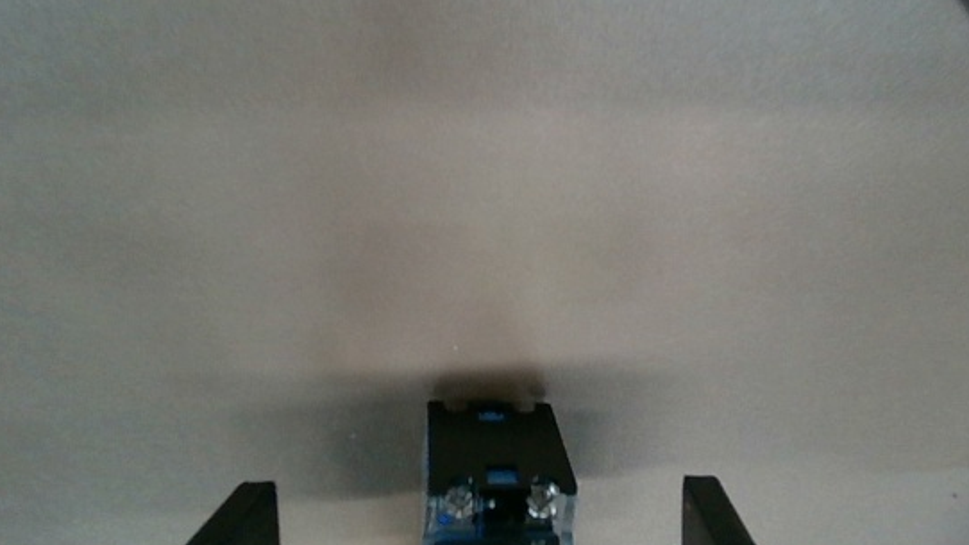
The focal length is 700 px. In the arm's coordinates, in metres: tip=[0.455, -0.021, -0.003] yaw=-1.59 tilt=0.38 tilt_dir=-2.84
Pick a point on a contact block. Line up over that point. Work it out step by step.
Contact block: at (492, 529)
Going straight down, the gripper lands at: (484, 494)
Gap right in the image ≈ 0.001 m
Gap up in the image ≈ 0.015 m, after correcting for the viewing angle (in raw pixels, the point is below the landing spot)
Image right, in the arm's axes = (cos(yaw), sin(yaw)) = (cos(-1.59), sin(-1.59)) = (-0.019, -1.000)
Image up, in the arm's axes = (-sin(yaw), cos(yaw)) = (1.000, -0.019)
Move = gap right × image right + gap up × image up = 0.001 × (-0.019, -1.000) + 0.015 × (1.000, -0.019) = (0.015, -0.001) m
New position = tip + move = (0.455, -0.021) + (0.015, -0.001) = (0.470, -0.022) m
Length of the move = √(0.015² + (-0.001)²) = 0.015 m
Lined up to begin with (within 0.02 m)? 0.015 < 0.02, so yes
